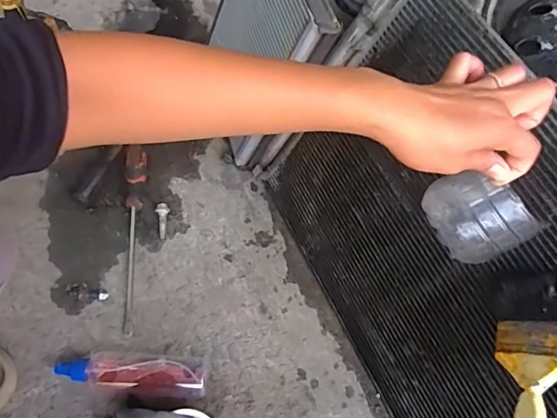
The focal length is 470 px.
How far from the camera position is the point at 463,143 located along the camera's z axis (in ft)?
1.07

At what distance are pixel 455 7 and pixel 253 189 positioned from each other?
15.19 inches

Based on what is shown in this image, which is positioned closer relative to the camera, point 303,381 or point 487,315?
point 487,315

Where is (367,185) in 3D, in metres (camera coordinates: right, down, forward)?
(0.111, -0.029, 0.600)

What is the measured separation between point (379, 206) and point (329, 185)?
8.4 cm

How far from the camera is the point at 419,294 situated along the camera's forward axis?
1.847 feet

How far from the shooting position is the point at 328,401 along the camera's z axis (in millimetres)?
626

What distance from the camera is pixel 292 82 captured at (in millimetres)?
296

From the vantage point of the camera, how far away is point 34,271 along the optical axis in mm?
641

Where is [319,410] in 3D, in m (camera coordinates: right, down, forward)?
(0.052, 0.263, 0.620)

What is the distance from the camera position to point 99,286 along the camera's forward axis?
64.9 centimetres

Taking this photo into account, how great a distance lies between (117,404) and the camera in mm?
581

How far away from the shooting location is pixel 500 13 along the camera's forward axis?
0.63 metres

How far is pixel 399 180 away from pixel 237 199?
27.4 cm

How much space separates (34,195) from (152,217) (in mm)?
185

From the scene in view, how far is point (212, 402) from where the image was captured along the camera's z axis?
0.61m

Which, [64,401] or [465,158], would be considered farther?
[64,401]

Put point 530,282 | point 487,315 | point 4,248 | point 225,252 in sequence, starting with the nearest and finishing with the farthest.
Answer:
point 4,248
point 530,282
point 487,315
point 225,252

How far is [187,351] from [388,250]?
0.30m

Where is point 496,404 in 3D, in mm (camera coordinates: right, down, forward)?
(226, 204, 507)

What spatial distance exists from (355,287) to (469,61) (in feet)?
1.17

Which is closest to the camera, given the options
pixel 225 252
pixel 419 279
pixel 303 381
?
pixel 419 279

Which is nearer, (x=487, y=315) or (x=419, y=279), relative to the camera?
(x=487, y=315)
